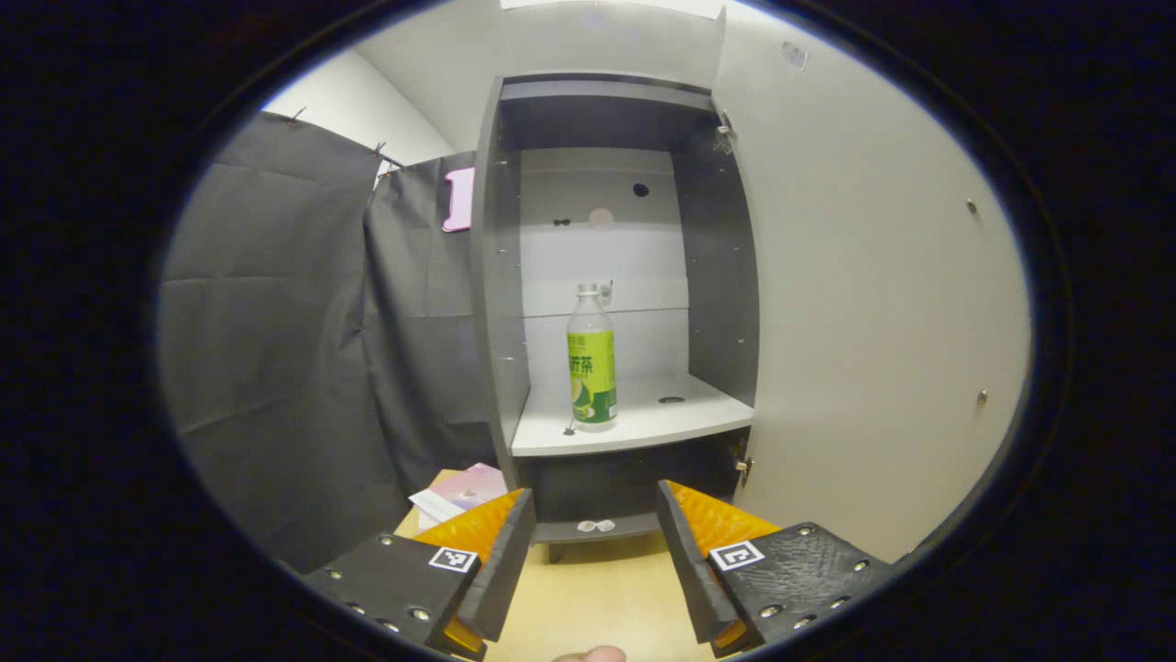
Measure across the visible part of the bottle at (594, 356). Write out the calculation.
Real size: about 6.0 cm
Edge pixels: (569, 358), (614, 356)
Apparent size = sqrt((614 - 569)^2 + (358 - 356)^2) = 45 px
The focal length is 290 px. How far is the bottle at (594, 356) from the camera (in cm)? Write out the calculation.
Depth = focal length * real size / apparent size = 290 * 6.0 / 45 = 38.7 cm
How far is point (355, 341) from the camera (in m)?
0.769
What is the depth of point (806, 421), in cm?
27.0
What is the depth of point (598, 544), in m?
0.472
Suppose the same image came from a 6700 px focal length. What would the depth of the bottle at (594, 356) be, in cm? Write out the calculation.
Depth = focal length * real size / apparent size = 6700 * 6.0 / 45 = 893.3 cm
